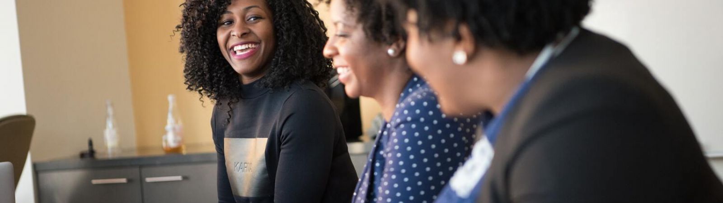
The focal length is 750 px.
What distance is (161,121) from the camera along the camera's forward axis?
3.96 m

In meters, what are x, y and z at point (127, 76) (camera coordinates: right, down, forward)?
(-1.22, -0.13, 3.93)

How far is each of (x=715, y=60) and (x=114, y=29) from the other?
2793 millimetres

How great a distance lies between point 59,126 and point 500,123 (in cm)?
322

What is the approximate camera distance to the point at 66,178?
3.32 meters

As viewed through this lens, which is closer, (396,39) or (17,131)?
(396,39)

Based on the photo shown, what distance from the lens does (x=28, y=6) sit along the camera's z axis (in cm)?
337

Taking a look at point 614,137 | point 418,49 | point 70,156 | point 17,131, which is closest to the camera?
point 614,137

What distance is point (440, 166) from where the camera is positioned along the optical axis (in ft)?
3.49

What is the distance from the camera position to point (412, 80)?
3.92 feet

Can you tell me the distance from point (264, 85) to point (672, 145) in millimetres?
1334

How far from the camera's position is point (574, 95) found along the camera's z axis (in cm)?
62

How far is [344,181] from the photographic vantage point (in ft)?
5.69

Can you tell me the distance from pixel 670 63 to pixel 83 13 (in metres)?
2.68

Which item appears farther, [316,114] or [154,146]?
[154,146]

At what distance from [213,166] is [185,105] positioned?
2.79 ft

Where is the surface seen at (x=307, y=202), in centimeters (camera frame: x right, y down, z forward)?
(-12, 23, 167)

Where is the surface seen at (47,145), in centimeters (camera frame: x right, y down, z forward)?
(-144, 20, 346)

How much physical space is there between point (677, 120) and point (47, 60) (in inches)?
130

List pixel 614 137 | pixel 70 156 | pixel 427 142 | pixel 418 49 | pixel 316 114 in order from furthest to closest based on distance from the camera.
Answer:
pixel 70 156 > pixel 316 114 > pixel 427 142 > pixel 418 49 > pixel 614 137

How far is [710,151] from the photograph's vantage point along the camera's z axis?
110 inches

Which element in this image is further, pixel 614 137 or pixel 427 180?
pixel 427 180

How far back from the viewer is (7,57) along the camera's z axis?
10.9 feet
